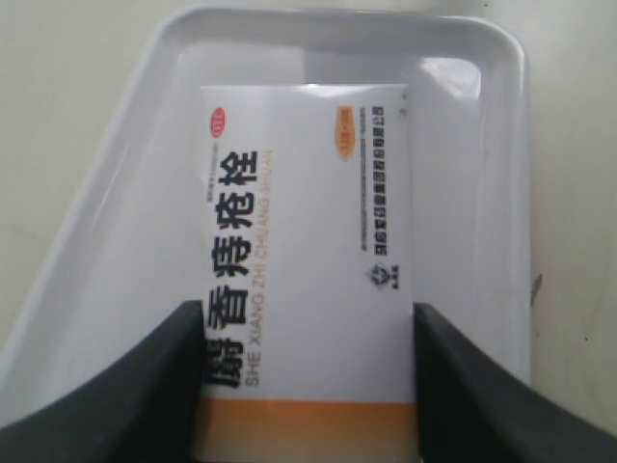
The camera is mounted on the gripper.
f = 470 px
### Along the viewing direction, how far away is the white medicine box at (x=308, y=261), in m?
~0.110 metres

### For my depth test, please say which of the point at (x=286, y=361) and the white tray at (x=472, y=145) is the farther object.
the white tray at (x=472, y=145)

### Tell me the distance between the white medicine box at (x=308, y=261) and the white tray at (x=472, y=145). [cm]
~13.9 centimetres

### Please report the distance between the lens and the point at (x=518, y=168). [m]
~0.204 metres

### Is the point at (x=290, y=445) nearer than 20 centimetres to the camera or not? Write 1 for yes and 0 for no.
1

